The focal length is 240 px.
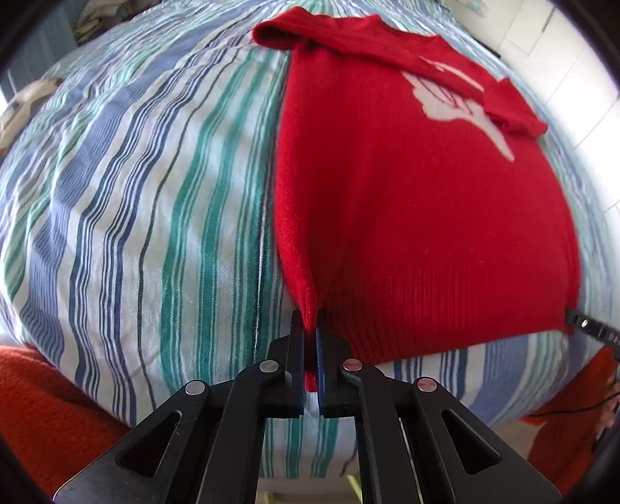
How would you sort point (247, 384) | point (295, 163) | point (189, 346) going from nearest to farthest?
point (247, 384), point (189, 346), point (295, 163)

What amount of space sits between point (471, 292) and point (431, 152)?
3.63 inches

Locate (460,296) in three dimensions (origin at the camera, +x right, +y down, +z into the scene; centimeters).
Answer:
(8.2, 2.0, 10.7)

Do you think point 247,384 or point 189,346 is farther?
point 189,346

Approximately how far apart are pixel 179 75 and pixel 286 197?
192mm

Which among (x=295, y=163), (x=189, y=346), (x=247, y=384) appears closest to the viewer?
(x=247, y=384)

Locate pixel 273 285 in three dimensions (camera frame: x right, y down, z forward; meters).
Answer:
(-0.015, 0.012, 0.106)

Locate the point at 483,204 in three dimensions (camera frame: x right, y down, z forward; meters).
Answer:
(0.116, -0.035, 0.123)

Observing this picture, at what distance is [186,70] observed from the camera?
160 mm

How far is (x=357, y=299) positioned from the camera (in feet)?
0.349

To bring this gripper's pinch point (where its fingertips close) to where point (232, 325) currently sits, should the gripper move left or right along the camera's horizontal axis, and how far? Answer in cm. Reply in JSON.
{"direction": "left", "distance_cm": 3.3}

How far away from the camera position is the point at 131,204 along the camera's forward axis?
109 millimetres

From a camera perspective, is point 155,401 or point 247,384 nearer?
point 247,384

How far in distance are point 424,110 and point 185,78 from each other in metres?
0.213

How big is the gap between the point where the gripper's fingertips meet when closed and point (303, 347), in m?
0.046

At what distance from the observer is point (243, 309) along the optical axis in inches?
3.98

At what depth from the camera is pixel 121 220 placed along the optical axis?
0.105 m

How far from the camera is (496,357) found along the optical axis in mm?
103

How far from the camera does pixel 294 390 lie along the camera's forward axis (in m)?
0.066

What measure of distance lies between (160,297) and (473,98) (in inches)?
14.19

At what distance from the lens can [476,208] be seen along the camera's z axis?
4.81 inches

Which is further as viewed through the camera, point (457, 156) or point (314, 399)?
point (457, 156)

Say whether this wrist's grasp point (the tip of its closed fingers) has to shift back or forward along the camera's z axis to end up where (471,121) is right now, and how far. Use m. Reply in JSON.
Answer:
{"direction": "forward", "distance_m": 0.033}

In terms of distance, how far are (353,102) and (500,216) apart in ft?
0.432

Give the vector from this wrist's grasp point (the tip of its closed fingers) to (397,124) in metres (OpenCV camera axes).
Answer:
(0.063, -0.127, 0.010)

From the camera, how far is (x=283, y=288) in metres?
0.106

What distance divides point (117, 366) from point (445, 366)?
0.588 ft
